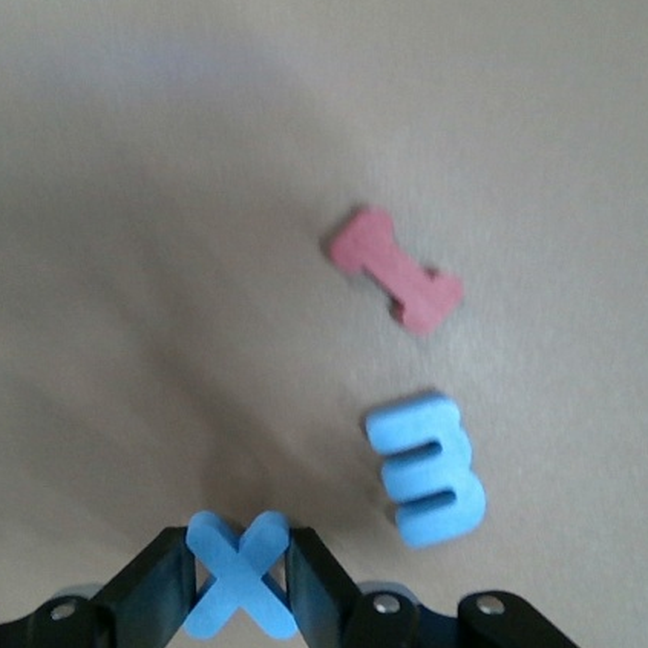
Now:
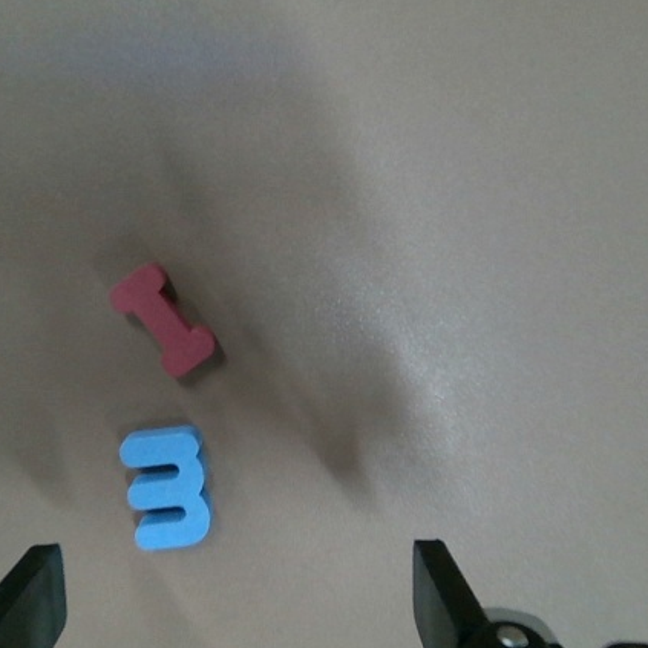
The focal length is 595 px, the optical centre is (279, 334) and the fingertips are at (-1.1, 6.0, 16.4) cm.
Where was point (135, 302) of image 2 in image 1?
[365, 253]
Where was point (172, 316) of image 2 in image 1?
[410, 263]
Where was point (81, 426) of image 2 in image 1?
[306, 422]
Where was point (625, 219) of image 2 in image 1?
out of view
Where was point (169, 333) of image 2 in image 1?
[409, 284]
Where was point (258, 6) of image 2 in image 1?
out of view
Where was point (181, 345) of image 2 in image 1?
[426, 295]
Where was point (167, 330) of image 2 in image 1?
[407, 281]
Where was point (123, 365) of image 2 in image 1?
[351, 336]
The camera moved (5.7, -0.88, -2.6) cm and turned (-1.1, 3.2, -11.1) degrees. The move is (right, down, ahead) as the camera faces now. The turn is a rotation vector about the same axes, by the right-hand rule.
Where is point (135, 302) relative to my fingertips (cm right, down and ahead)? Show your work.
Same point in image 1: (365, 253)
Lens distortion: small
With the camera's turn undone = (365, 253) rotated by (1.1, -3.2, 11.1) degrees = (347, 257)
Disparity in x = 347 - 135 = 212 px
Pixels from centre = 347 - 279 = 68 px
Depth = (focal length × move right - pixels from centre × move ahead) / disparity = (595 × 5.7 - 68 × (-2.6)) / 212 = (3391.5 - (-176.8)) / 212 = 3568.3 / 212 = 16.8 cm
Right of the camera = (x - centre x) × depth / focal length = (135 - 279) × 16.8 / 595 = -4.1 cm
Down from the camera = (y - centre y) × depth / focal length = (302 - 334) × 16.8 / 595 = -0.9 cm
Offset = (right, down, depth) - fingertips = (-4.1, -0.9, 16.8) - (-1.1, 6.0, 16.4) = (-3.0, -6.9, 0.4) cm
Between the fingers? no
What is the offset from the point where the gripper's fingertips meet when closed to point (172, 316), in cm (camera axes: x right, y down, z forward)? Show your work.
Same point in image 1: (410, 263)
Lens distortion: small
With the camera's turn undone = (410, 263) rotated by (1.1, -3.2, 11.1) degrees = (388, 275)
Disparity in x = 388 - 172 = 216 px
Pixels from centre = 388 - 279 = 109 px
Depth = (focal length × move right - pixels from centre × move ahead) / disparity = (595 × 5.7 - 109 × (-2.6)) / 216 = (3391.5 - (-283.4)) / 216 = 3674.9 / 216 = 17.0 cm
Right of the camera = (x - centre x) × depth / focal length = (172 - 279) × 17.0 / 595 = -3.1 cm
Down from the camera = (y - centre y) × depth / focal length = (316 - 334) × 17.0 / 595 = -0.5 cm
Offset = (right, down, depth) - fingertips = (-3.1, -0.5, 17.0) - (-1.1, 6.0, 16.4) = (-2.0, -6.5, 0.6) cm
Between the fingers? no
